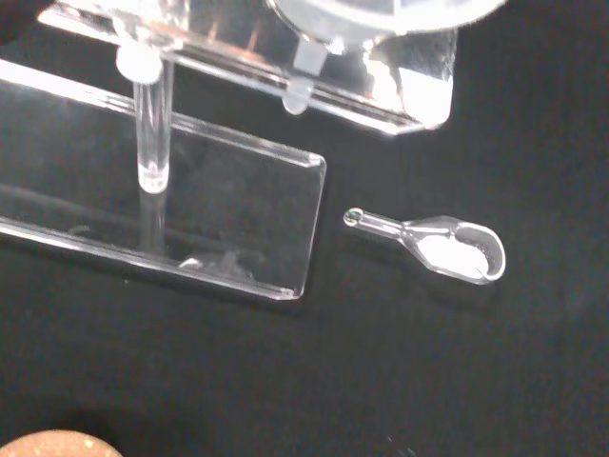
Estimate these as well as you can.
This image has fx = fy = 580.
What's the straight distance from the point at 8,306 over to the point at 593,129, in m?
0.414m.

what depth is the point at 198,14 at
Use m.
0.173m.

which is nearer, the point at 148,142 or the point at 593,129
The point at 148,142.

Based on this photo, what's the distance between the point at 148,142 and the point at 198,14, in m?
0.120m.

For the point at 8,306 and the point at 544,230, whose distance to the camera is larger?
The point at 544,230.

